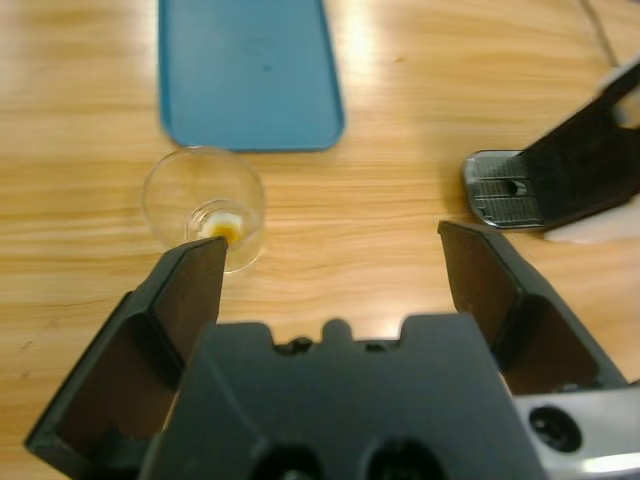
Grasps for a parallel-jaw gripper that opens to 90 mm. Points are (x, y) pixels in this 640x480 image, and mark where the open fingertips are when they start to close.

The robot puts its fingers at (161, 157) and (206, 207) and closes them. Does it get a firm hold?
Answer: Yes

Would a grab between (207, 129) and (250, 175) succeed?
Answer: No

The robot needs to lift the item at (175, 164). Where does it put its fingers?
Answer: [[214, 140], [219, 209]]

